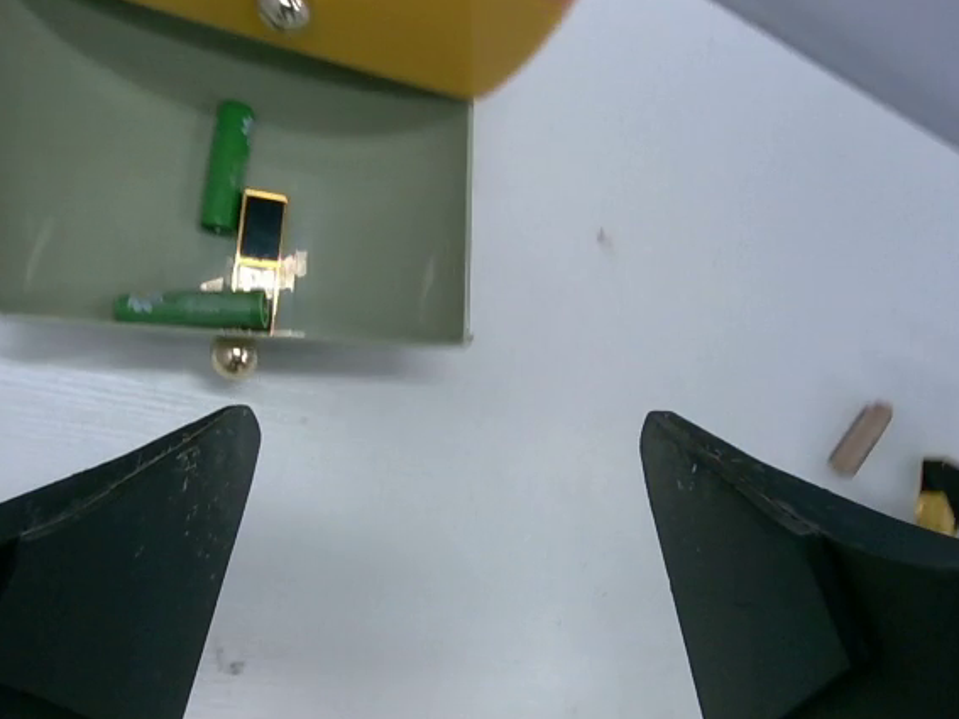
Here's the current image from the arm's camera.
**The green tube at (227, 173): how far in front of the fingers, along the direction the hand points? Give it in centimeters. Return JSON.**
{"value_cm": 20.4}

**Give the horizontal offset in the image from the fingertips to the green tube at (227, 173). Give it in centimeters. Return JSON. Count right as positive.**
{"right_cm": -12.3}

